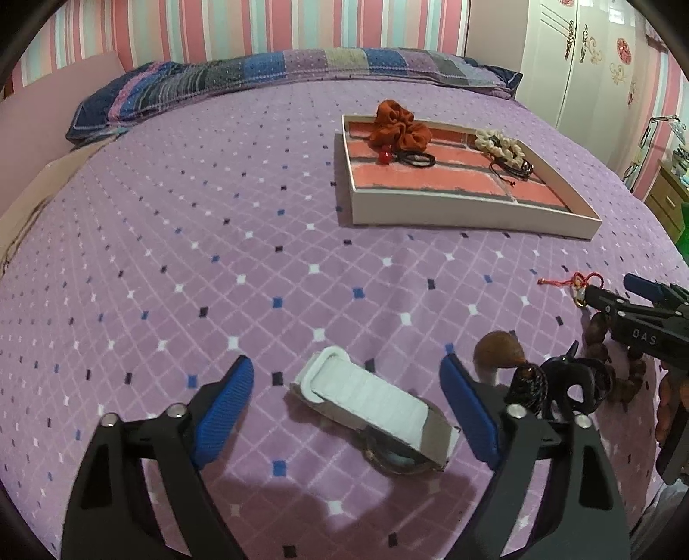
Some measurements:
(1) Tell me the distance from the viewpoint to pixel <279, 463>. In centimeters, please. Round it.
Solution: about 11 cm
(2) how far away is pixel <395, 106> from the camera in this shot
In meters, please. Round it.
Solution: about 0.32 m
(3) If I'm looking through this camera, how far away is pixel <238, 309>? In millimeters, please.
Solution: about 163 mm
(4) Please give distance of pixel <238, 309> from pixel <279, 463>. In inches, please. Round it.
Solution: about 4 in
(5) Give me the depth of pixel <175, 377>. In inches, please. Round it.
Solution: about 5 in
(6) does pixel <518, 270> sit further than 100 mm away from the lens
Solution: yes
